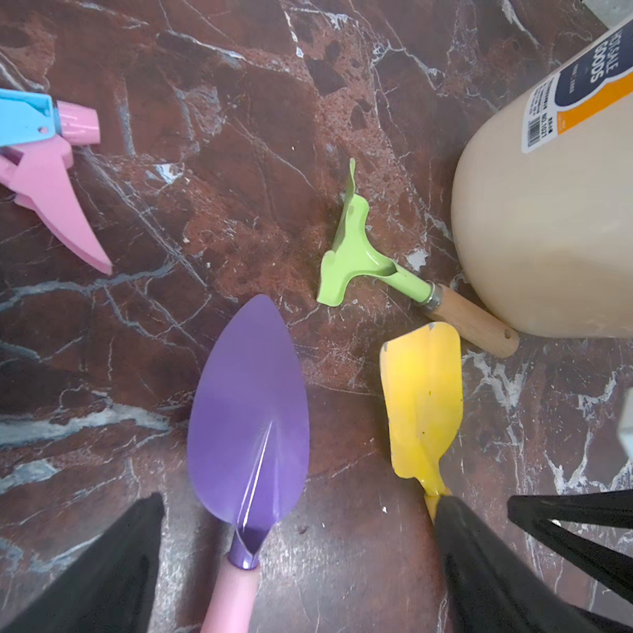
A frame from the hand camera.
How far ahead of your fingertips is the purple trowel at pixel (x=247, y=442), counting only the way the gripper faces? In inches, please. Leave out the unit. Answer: 2.1
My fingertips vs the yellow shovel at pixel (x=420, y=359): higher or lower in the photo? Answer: lower
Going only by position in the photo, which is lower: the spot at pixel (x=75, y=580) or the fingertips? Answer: the spot at pixel (x=75, y=580)
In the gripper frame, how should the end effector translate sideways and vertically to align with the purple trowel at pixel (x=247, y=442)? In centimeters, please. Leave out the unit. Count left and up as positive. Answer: (2.1, -2.9)
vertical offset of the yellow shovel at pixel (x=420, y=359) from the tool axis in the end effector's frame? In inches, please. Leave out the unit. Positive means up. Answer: -1.5
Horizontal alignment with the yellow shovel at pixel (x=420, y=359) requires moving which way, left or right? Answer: right
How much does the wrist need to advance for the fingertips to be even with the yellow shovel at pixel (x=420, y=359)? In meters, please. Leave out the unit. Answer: 0.126
